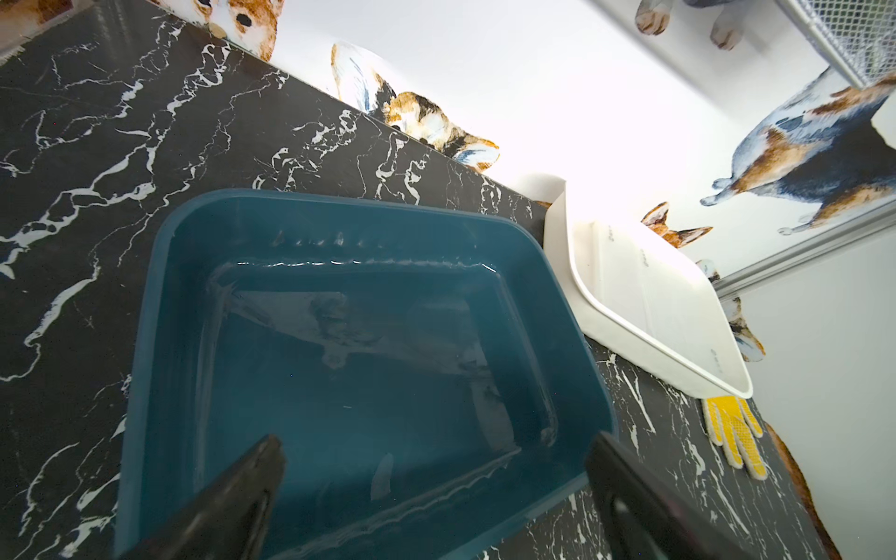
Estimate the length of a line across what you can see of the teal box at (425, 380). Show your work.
Physical size ≈ 35.2 cm
Edges: (132, 370), (605, 387)
Size in the image = sqrt((605 - 132)^2 + (387 - 370)^2) = 473 px
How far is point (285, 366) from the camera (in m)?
0.25
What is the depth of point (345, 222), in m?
0.28
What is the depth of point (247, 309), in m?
0.26
